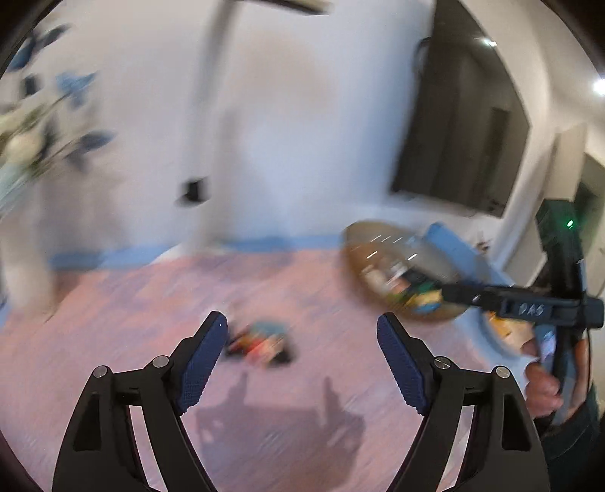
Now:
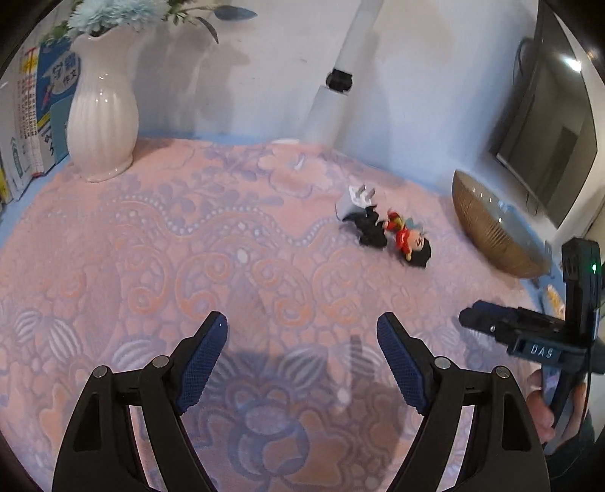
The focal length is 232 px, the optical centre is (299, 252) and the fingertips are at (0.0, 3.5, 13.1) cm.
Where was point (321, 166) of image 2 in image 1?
[190, 283]
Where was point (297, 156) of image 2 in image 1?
[172, 277]
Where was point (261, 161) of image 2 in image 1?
[142, 292]
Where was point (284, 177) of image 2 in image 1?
[161, 305]
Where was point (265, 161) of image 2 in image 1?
[146, 291]
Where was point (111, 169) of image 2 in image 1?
[43, 315]
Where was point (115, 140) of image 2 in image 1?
[38, 294]
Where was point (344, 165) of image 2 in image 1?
[216, 270]
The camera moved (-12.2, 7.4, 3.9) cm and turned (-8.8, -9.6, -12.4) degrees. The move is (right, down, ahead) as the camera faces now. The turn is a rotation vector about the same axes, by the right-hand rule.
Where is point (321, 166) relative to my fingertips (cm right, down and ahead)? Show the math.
Match in image 1: (190, 283)
Lens distortion: too large to triangulate
Depth ≈ 27.3 cm
Right of the camera ≈ 2.7 cm
Down from the camera ≈ -10.6 cm
Offset = (right, down, depth) − fingertips = (2.7, -10.6, 27.3) − (0.0, 3.5, 13.1) = (2.7, -14.1, 14.2) cm
Between the fingers? no
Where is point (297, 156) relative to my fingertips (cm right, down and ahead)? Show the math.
Match in image 1: (172, 277)
Lens distortion: too large to triangulate
Depth ≈ 27.4 cm
Right of the camera ≈ -0.2 cm
Down from the camera ≈ -11.9 cm
Offset = (right, down, depth) − fingertips = (-0.2, -11.9, 27.4) − (0.0, 3.5, 13.1) = (-0.2, -15.4, 14.3) cm
Between the fingers? no
